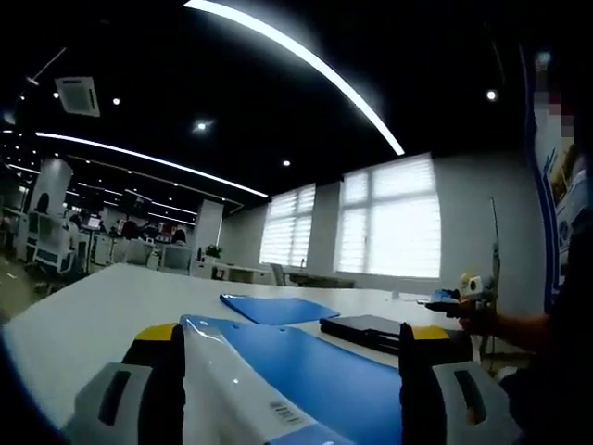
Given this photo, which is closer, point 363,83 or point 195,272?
point 363,83

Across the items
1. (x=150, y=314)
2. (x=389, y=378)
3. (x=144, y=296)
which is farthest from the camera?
(x=144, y=296)

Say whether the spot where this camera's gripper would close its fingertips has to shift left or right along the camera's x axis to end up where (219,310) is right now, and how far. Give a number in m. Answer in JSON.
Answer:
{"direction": "left", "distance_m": 0.184}

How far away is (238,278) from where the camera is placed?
12.987ft

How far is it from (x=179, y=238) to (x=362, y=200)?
9.747 ft

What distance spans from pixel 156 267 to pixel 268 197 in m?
3.395

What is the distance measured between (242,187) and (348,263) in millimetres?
2955

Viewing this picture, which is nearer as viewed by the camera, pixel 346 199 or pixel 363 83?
pixel 363 83

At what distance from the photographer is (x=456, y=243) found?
5.870ft

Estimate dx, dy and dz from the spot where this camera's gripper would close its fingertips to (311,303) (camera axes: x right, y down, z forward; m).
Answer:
(0.066, 0.192, 0.547)

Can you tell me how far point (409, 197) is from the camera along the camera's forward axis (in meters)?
2.415

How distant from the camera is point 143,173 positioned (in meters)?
3.954

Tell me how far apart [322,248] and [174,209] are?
209.81 inches

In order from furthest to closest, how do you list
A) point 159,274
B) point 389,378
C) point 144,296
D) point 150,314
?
point 159,274, point 144,296, point 150,314, point 389,378

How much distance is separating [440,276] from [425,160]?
1652mm

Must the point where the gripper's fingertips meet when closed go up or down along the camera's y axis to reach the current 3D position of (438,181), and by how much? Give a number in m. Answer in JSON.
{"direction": "up", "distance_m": 0.797}

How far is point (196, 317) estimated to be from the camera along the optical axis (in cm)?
23.1

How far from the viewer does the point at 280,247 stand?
4.470 m

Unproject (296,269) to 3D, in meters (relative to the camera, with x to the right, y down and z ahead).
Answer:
(0.058, 0.668, 3.873)

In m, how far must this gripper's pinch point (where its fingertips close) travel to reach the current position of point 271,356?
0.119

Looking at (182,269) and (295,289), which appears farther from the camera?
(182,269)

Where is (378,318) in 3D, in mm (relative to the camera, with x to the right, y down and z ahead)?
(241, 236, 488)

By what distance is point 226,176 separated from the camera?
4.424m

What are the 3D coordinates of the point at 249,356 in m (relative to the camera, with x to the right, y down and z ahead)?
(-0.049, 0.133, 0.183)

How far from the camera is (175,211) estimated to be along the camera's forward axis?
585.4 centimetres

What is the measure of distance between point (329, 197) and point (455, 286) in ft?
8.630

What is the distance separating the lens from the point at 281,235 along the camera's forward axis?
454.6cm
